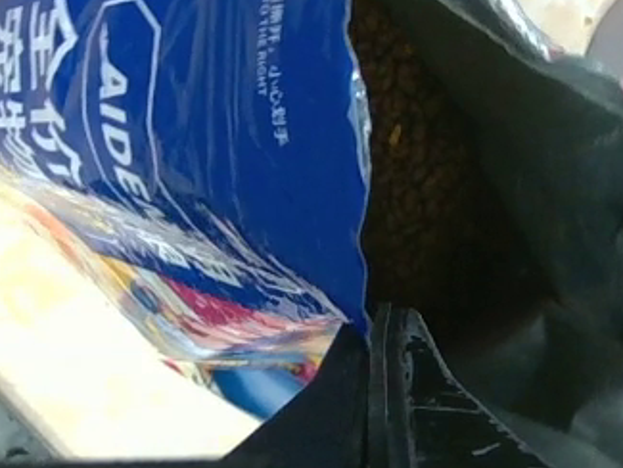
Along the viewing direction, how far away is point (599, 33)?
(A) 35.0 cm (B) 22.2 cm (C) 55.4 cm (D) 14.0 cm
(C) 55.4 cm
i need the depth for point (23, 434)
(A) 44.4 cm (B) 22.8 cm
(A) 44.4 cm
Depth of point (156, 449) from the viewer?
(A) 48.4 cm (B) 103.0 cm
(A) 48.4 cm
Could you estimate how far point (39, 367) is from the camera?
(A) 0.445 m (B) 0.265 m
(A) 0.445 m
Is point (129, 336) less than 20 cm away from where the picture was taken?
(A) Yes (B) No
(B) No
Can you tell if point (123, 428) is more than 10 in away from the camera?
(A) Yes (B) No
(A) Yes
